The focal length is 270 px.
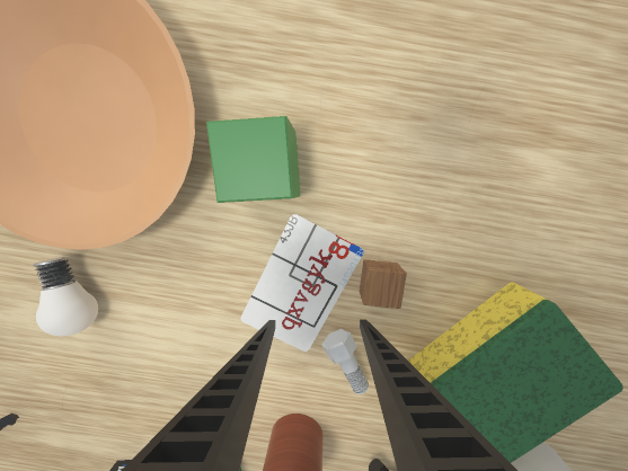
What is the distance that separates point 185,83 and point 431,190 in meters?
0.152

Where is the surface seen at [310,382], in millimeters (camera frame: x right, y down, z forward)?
(-2, 110, 197)

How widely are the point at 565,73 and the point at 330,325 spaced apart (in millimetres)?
210

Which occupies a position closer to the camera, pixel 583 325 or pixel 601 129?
pixel 601 129

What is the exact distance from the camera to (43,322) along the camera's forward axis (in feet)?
0.544

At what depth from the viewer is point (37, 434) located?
21.8 centimetres

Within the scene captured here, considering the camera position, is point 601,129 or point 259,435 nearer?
point 601,129

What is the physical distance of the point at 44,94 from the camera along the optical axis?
168 mm

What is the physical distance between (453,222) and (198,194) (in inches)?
6.56

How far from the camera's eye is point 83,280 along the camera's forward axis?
0.631 feet

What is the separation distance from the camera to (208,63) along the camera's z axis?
0.536 ft

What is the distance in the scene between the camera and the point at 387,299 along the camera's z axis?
158mm

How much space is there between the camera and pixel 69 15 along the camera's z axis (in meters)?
0.154

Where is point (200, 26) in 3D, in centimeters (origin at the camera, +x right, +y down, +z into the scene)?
(-6.6, -12.1, 16.0)

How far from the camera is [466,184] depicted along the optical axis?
16.6 centimetres

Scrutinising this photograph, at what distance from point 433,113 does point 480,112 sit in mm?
28
